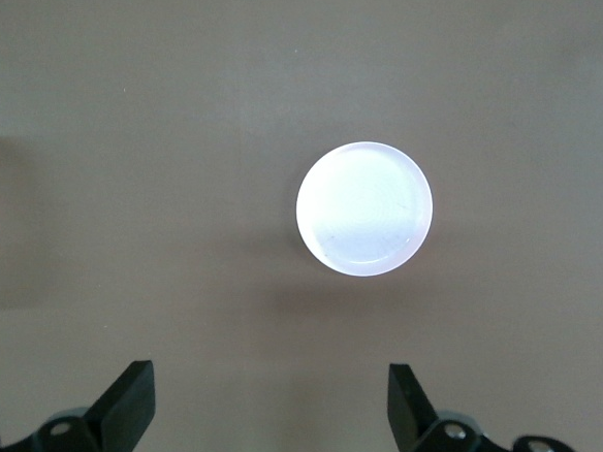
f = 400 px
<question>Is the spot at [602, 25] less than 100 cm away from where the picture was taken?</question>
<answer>Yes</answer>
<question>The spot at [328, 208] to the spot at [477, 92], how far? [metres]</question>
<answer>0.254 m</answer>
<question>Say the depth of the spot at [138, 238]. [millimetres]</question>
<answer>582 mm</answer>
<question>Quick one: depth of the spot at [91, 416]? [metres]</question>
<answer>0.114 m</answer>
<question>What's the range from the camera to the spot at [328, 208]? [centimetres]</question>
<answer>56.0 cm</answer>
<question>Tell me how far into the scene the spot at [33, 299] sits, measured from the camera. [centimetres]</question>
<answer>60.1 cm</answer>
